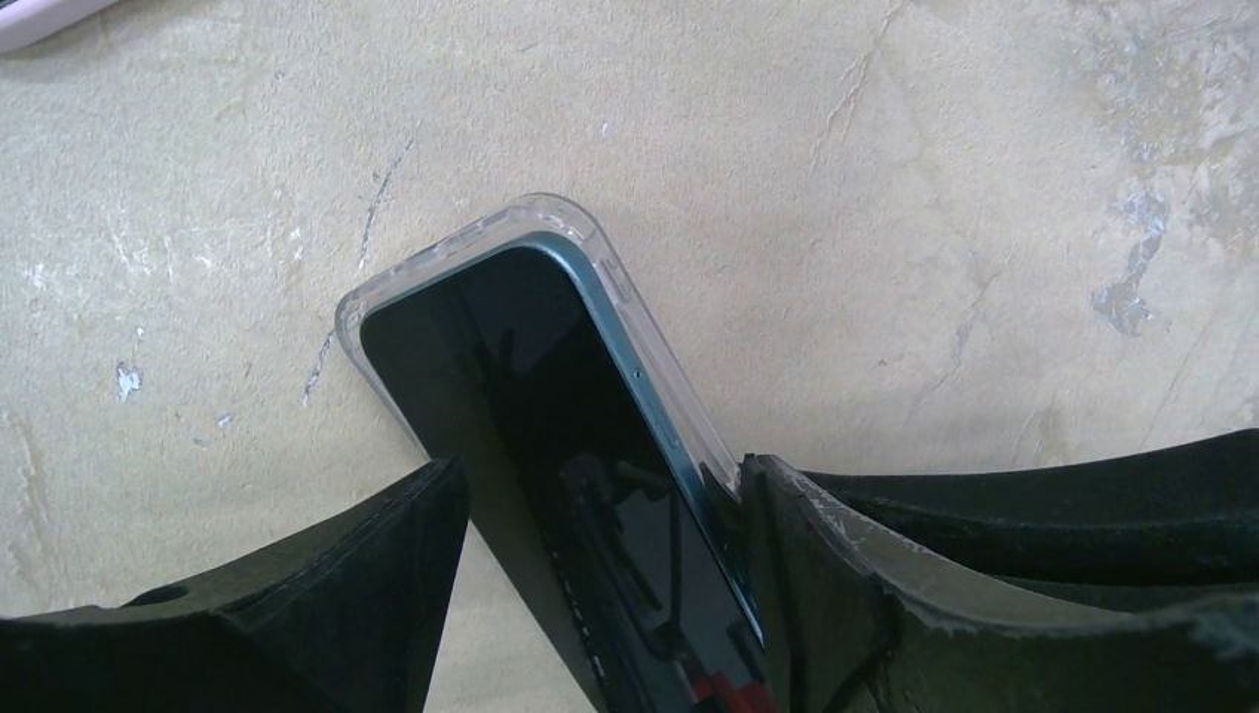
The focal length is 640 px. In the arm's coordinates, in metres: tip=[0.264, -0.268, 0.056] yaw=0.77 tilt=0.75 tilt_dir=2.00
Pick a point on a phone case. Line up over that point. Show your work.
Phone case: pixel (539, 211)
Going straight down, the gripper lands at: (605, 470)
Offset right in the image ≈ -0.009 m
Offset up in the image ≈ 0.063 m
Image right, in the arm's axes = (cos(yaw), sin(yaw)) = (cos(0.77), sin(0.77)) = (0.718, 0.696)
Image up, in the arm's axes = (-sin(yaw), cos(yaw)) = (-0.696, 0.718)
Move = offset right × image right + offset up × image up = -0.009 × (0.718, 0.696) + 0.063 × (-0.696, 0.718) = (-0.050, 0.039) m
Goal = tip + move = (0.264, -0.268) + (-0.050, 0.039) = (0.214, -0.229) m
Distance to move = √((-0.050)² + 0.039²) = 0.063 m
Lined up before moving (within 0.02 m)? 0.063 ≥ 0.02, so no
